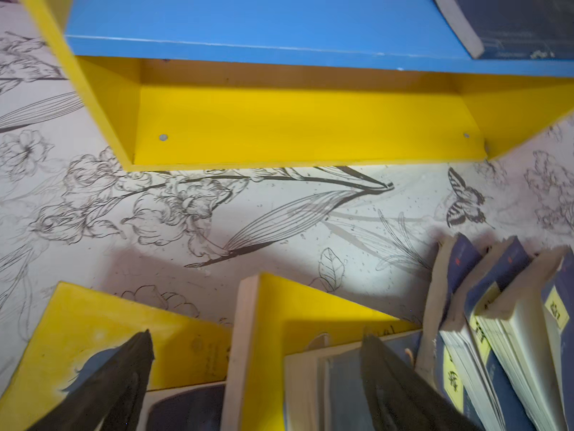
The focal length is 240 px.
### Along the viewing direction, how far away is pixel (291, 74) (cm)? Tell me briefly.
About 36.0 centimetres from the camera.

### How far away from the viewer does pixel (509, 398) sit (cm)? Tell me briefly.
About 22.6 centimetres from the camera.

### Of pixel (410, 271) and pixel (153, 195), is the latter farther from the camera? (yes/no)
no

### Ranking pixel (313, 202) and pixel (347, 61) by distance from the camera, which comes out farther? Answer in a sentence.
Pixel (313, 202) is further.

### Tell me how far into the scene pixel (488, 178) sits, measured from the camera. Measure in cm. Tell me briefly.
Somewhere near 38.5 centimetres.

### How far off is pixel (153, 195) from pixel (488, 178) (cm)? Tell me briefly.
45.2 centimetres or so.

